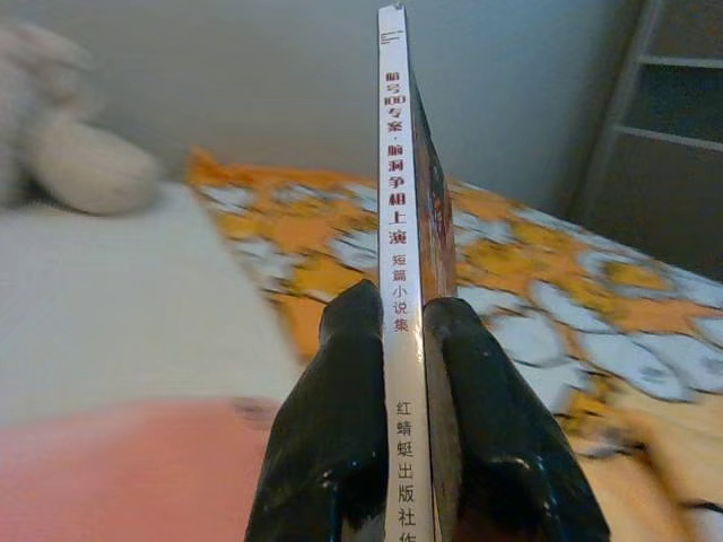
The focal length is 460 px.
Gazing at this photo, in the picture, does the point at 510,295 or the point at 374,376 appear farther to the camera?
the point at 510,295

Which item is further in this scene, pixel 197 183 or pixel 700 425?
pixel 197 183

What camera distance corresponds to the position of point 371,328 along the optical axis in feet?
0.27

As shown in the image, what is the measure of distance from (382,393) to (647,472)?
405 mm

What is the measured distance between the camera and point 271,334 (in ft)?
1.81

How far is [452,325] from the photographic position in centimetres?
8.3

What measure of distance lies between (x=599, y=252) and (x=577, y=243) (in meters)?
0.04

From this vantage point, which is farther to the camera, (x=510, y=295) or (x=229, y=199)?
(x=229, y=199)

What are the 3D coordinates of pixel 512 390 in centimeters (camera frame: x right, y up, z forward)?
(2.2, -1.7, 6.7)

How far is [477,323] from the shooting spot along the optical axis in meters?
0.09

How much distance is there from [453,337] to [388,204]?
41mm

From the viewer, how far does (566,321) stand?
649 mm

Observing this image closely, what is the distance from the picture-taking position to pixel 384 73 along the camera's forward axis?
0.12m

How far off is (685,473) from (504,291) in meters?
0.38

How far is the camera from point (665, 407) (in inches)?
19.86

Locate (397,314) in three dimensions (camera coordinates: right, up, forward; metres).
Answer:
(0.007, -0.009, 0.096)

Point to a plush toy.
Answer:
(68, 158)

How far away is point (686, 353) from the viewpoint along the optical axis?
0.61 metres
